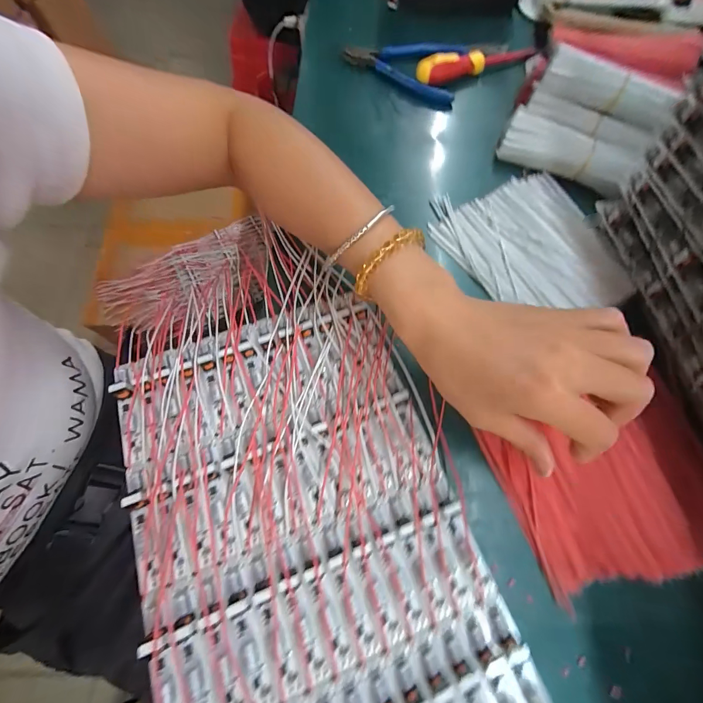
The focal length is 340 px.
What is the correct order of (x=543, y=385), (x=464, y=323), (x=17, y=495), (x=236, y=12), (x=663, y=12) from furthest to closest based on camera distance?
1. (x=236, y=12)
2. (x=663, y=12)
3. (x=17, y=495)
4. (x=464, y=323)
5. (x=543, y=385)

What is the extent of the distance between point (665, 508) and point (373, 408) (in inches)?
7.64

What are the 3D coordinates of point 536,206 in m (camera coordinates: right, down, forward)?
(0.167, -0.131, 0.303)

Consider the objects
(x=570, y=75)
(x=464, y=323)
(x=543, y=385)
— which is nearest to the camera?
(x=543, y=385)

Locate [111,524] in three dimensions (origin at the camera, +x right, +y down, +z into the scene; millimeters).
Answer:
(-218, 157, 304)

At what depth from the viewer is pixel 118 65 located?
0.203m

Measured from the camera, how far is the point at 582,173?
1.047ft

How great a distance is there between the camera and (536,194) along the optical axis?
31.2 cm

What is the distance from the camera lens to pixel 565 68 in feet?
0.993

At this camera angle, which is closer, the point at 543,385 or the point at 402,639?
the point at 543,385

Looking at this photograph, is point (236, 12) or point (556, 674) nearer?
point (556, 674)

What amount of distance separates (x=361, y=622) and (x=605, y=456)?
7.20 inches

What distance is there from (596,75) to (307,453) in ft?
1.345

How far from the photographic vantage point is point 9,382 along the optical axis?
18.8 cm

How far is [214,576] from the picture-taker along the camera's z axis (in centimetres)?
20.0

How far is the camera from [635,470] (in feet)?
0.708

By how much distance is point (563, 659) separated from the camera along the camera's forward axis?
191 millimetres

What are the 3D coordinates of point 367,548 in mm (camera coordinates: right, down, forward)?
(9, 116, 198)

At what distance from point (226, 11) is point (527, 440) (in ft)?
6.027

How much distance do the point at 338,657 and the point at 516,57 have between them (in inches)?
22.94

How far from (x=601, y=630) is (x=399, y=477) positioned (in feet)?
0.469

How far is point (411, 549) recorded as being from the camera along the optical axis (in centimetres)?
20.9

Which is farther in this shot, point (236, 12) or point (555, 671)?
point (236, 12)
